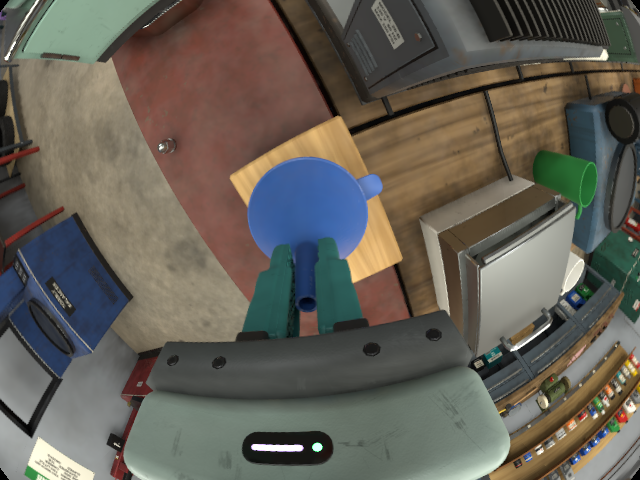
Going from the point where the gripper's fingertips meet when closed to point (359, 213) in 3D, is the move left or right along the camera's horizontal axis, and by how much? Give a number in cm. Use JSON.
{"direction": "right", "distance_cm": 4.3}

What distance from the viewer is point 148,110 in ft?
0.882

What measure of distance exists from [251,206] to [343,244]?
90mm

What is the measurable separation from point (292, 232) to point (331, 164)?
75mm

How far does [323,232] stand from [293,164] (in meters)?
0.070

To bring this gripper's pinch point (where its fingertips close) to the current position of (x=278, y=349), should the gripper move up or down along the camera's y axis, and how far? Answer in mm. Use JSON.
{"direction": "down", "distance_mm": 18}

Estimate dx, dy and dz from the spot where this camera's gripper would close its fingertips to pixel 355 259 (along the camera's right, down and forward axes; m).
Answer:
(0.053, 0.012, 0.145)

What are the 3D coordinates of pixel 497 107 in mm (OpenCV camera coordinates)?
(360, -269, 331)

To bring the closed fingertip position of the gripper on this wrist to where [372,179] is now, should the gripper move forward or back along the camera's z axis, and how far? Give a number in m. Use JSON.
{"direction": "forward", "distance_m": 0.058}

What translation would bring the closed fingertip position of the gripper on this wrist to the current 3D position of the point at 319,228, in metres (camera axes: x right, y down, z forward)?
(0.008, -0.021, 0.012)

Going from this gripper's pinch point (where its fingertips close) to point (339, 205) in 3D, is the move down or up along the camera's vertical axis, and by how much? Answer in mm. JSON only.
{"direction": "up", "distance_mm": 40}

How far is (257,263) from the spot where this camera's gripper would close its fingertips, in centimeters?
26.6

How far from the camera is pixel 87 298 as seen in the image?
43.84 inches

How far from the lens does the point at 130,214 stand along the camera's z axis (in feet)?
4.171

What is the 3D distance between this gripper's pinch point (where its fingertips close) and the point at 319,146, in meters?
0.139

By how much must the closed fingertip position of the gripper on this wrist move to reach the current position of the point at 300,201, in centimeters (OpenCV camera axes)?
(-0.6, -4.1, 2.1)

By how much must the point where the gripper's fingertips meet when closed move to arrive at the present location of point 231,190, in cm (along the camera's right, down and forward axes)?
(-12.7, -8.9, 18.7)

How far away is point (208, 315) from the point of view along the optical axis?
65.84 inches

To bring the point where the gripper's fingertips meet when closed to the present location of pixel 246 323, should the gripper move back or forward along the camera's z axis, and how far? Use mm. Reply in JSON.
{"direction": "back", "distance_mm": 67}

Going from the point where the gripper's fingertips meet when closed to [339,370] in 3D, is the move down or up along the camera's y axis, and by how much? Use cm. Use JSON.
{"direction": "down", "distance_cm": 1.9}
